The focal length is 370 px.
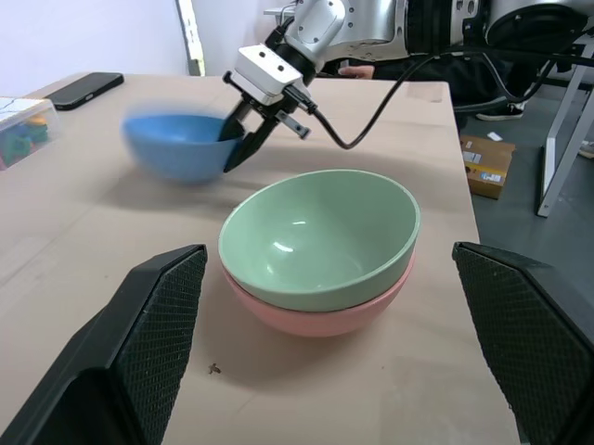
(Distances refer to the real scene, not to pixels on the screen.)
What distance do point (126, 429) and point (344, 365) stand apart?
0.206 metres

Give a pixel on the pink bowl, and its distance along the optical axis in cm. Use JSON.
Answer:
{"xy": [316, 324], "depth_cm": 22.4}

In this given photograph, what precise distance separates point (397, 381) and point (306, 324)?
74mm

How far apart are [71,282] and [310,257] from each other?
21.8cm

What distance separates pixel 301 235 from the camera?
31.9cm

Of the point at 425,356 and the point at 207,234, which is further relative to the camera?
the point at 207,234

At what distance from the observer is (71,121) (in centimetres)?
64.0

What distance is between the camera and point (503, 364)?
0.079 meters

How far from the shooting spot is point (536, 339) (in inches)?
2.64

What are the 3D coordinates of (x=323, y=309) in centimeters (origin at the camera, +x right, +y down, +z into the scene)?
(1.5, 4.9, 21.3)

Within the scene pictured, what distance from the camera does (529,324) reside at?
0.227ft

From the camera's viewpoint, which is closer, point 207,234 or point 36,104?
point 207,234

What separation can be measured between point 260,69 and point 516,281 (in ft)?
0.999

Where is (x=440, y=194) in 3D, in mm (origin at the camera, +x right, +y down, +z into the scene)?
(156, -34, 401)

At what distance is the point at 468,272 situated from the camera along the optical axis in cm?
9.6

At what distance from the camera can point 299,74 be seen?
344 millimetres

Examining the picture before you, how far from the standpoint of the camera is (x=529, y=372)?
2.73 inches

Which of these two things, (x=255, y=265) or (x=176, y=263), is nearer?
(x=176, y=263)
